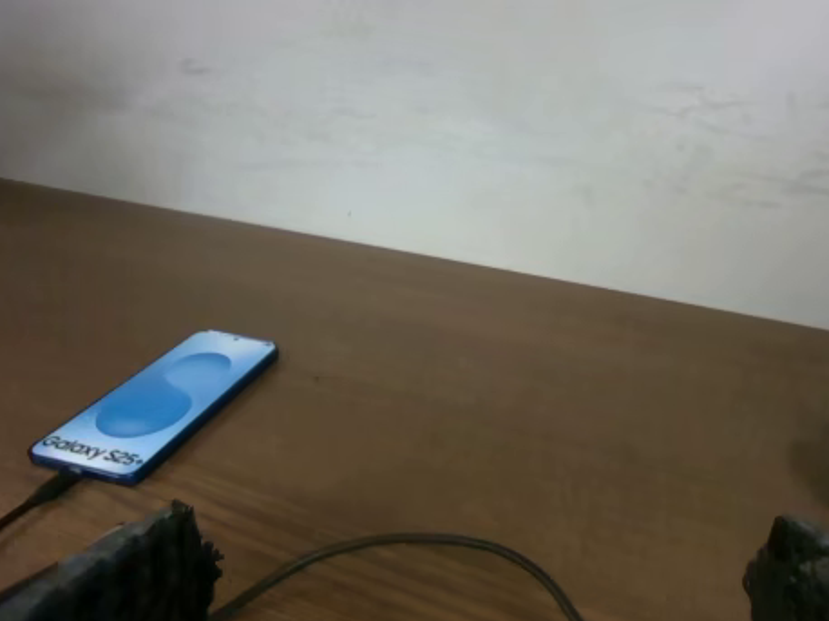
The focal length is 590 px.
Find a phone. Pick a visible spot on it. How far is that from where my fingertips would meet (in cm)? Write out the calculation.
Where the fingertips would meet: pixel (485, 539), depth ≈ 9.5 cm
Phone: pixel (127, 431), depth ≈ 36.0 cm
Forward = object depth - fingertip depth = 36.0 - 9.5 = 26.5 cm
Right of the fingertips ≈ -22.2 cm
Down from the fingertips ≈ 3.2 cm
Distance = √(forward² + right² + down²) = √(26.5² + (-22.2)² + 3.2²) = 34.7 cm
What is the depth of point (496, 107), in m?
0.580
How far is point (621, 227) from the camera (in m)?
0.595
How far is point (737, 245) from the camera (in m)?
0.569
